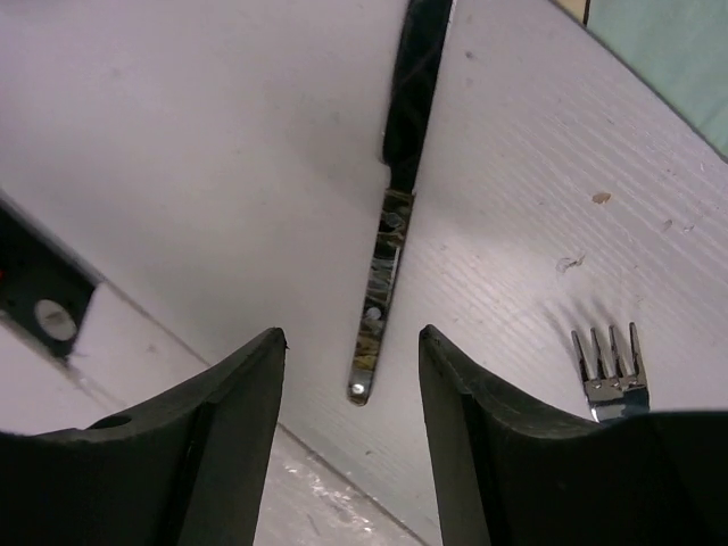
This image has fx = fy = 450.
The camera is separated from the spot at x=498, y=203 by 7 in.
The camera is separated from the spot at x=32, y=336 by 12 in.
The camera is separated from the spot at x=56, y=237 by 11 in.
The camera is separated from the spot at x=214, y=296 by 10 in.
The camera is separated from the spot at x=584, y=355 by 7 in.
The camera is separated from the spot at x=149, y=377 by 11 in.
